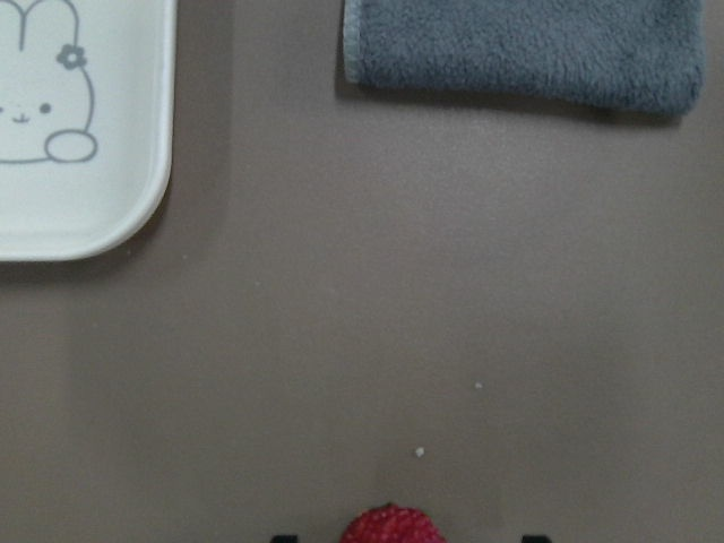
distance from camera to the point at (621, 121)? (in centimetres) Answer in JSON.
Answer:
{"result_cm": 18.4}
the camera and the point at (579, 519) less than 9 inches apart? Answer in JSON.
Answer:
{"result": true}
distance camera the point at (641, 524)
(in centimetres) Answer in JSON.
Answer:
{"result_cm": 16.7}
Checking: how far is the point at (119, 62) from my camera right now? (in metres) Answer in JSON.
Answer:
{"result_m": 0.187}
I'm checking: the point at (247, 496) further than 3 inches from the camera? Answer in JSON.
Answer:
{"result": true}
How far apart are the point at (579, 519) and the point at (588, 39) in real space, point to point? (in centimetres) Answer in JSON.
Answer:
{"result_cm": 15.7}
